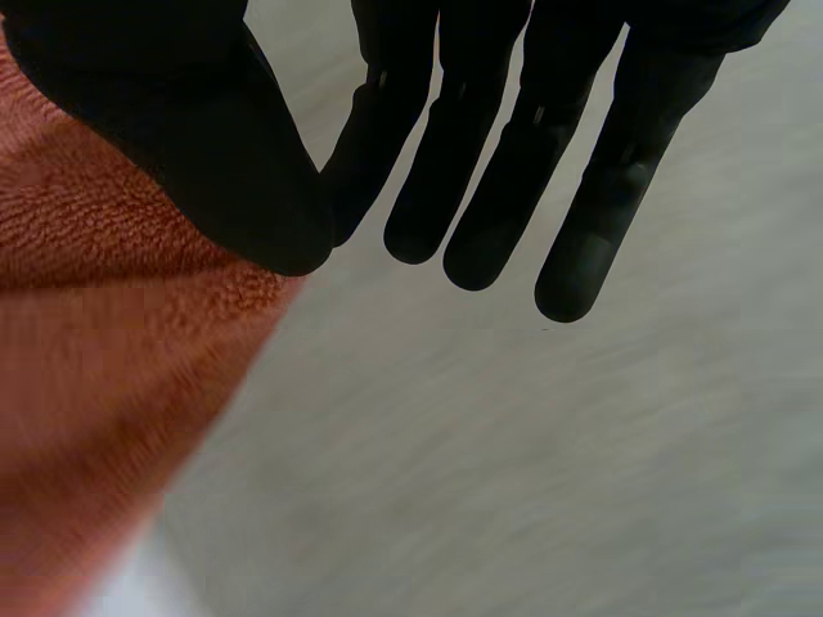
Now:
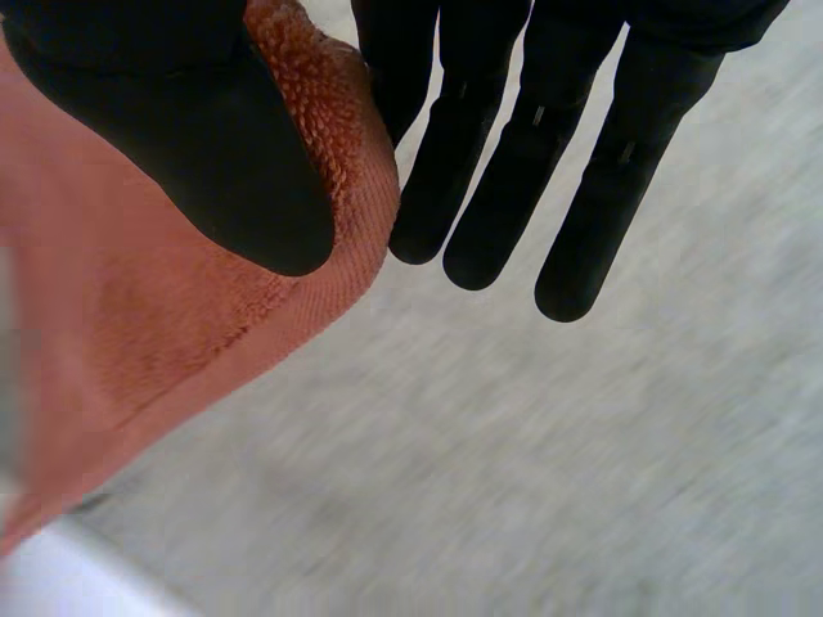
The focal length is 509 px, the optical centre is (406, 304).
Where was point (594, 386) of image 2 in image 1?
[612, 496]
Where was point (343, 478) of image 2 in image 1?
[358, 486]
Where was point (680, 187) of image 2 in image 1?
[776, 349]
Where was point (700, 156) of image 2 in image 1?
[809, 329]
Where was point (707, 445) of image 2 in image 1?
[691, 589]
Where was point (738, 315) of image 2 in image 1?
[774, 488]
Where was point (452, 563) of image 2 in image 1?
[421, 595]
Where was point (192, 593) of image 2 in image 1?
[191, 528]
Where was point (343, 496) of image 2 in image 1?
[352, 501]
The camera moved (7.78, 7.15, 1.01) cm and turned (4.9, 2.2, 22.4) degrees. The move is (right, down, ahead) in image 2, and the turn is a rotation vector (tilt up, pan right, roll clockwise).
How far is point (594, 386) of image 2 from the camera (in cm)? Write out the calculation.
Same point in image 1: (612, 496)
Lens distortion: small
Corrected for the turn = (612, 496) rotated by (-4.9, -2.2, -22.4) degrees = (662, 451)
Parallax in x = 662 − 594 = 68 px
Pixels from centre = 662 − 406 = 256 px
Depth = (focal length × move right − pixels from centre × move ahead) / parallax = (509 × 7.78 − 256 × 1.01) / 68 = (3960.02 − 258.56) / 68 = 3701.46 / 68 = 54.4 cm
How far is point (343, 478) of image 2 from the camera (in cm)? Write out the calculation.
Same point in image 1: (358, 486)
Lens distortion: small
Corrected for the turn = (358, 486) rotated by (-4.9, -2.2, -22.4) degrees = (421, 545)
Parallax in x = 421 − 343 = 78 px
Pixels from centre = 421 − 406 = 15 px
Depth = (focal length × move right − pixels from centre × move ahead) / parallax = (509 × 7.78 − 15 × 1.01) / 78 = (3960.02 − 15.15) / 78 = 3944.87 / 78 = 50.6 cm
